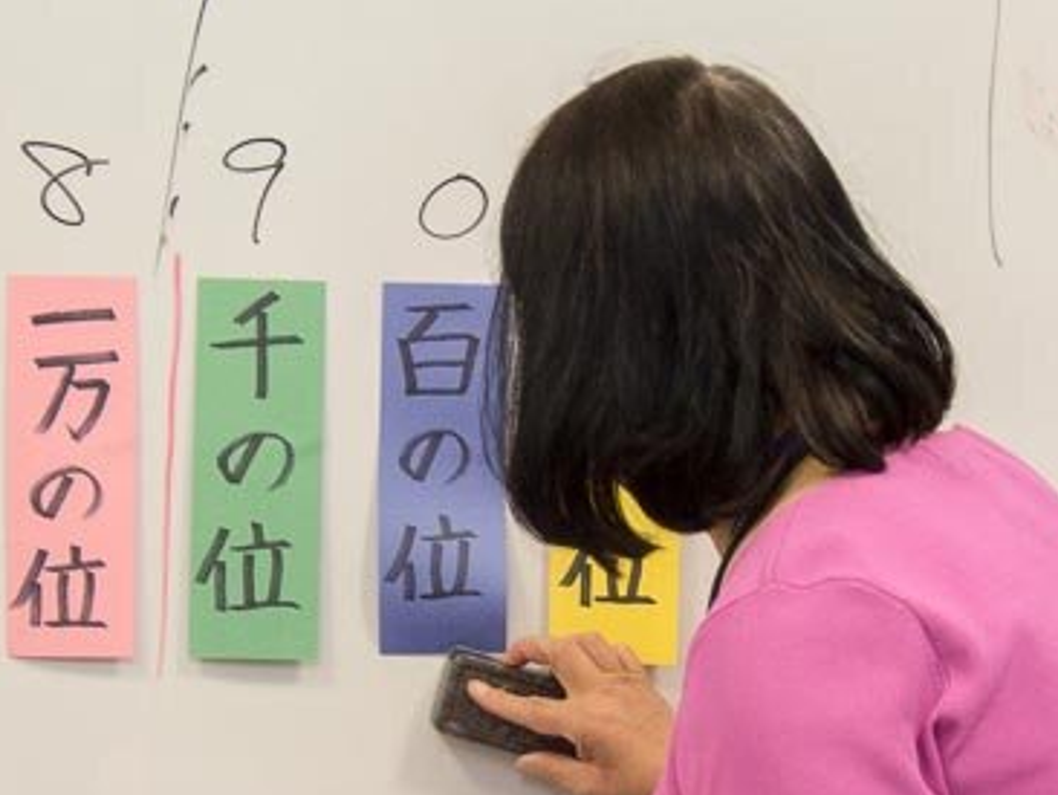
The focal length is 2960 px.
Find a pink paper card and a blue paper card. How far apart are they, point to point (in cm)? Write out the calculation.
Pink paper card: pixel (70, 469), depth ≈ 190.1 cm
Blue paper card: pixel (437, 475), depth ≈ 192.0 cm
Gap in the image plane ≈ 23.6 cm
Depth gap = 192.0 − 190.1 = 1.9 cm
Total distance = √(gap in the image plane² + depth gap²) = √(23.6² + 1.9²) = 23.7 cm
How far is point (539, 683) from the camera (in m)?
1.92
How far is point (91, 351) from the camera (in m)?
1.90
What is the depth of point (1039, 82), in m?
1.93
